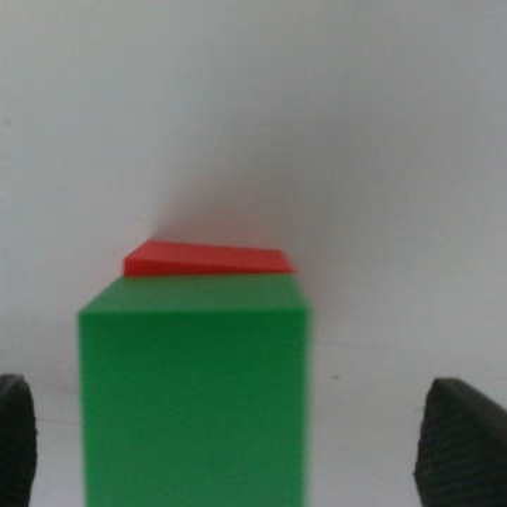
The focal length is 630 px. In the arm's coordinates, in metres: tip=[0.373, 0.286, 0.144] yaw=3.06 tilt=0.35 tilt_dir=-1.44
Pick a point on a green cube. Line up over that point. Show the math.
Green cube: at (193, 340)
Spot straight below the gripper: (224, 407)
Gap right in the picture ≈ -0.006 m
Gap up in the picture ≈ 0.015 m
Picture right, in the arm's axes = (cos(yaw), sin(yaw)) = (cos(3.06), sin(3.06)) = (-0.997, 0.082)
Picture up, in the arm's axes = (-sin(yaw), cos(yaw)) = (-0.082, -0.997)
Move = gap right × picture right + gap up × picture up = -0.006 × (-0.997, 0.082) + 0.015 × (-0.082, -0.997) = (0.005, -0.015) m
Target = tip + move = (0.373, 0.286) + (0.005, -0.015) = (0.378, 0.271) m
Length of the move = √(0.005² + (-0.015)²) = 0.016 m
Already lined up (within 0.02 m)? 0.016 < 0.02, so yes
